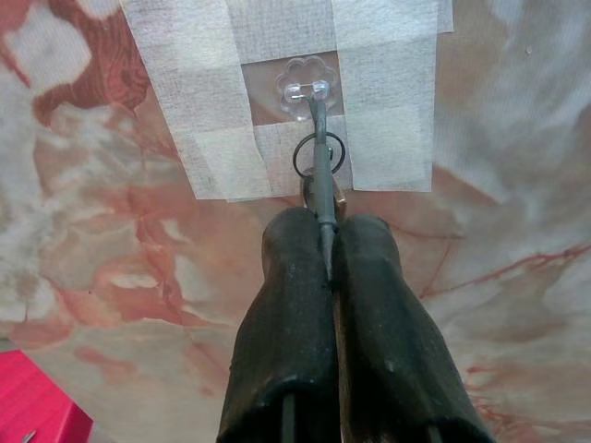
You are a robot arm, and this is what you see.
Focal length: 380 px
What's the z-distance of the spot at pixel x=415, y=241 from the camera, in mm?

180 millimeters

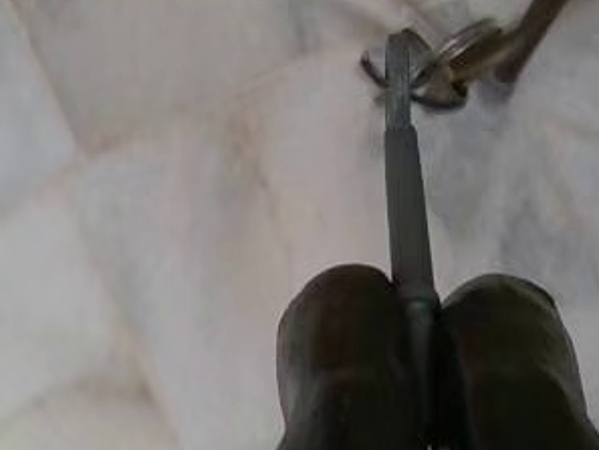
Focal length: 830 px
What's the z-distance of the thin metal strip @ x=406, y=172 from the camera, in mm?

118 millimeters

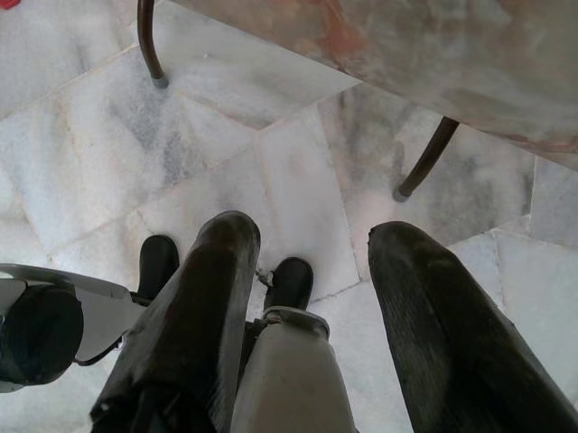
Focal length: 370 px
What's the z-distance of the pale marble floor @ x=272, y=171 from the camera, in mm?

652 millimeters

